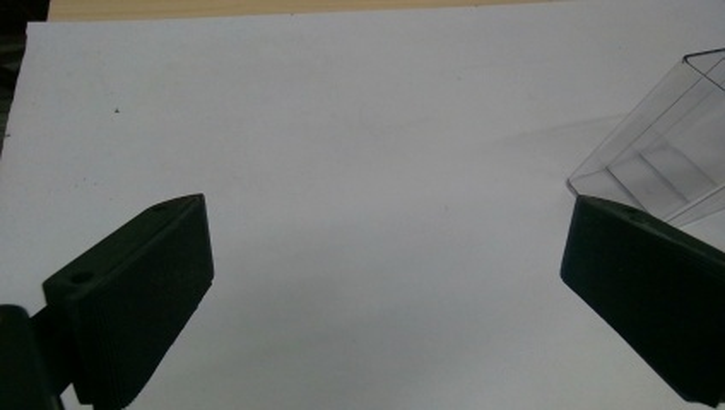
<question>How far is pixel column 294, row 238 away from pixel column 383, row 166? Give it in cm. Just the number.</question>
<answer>8.1</answer>
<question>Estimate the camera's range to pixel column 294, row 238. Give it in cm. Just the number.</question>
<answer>21.6</answer>
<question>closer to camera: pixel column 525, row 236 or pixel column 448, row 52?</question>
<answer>pixel column 525, row 236</answer>
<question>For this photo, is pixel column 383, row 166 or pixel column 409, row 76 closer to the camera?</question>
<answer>pixel column 383, row 166</answer>
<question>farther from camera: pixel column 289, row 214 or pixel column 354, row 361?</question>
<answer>pixel column 289, row 214</answer>
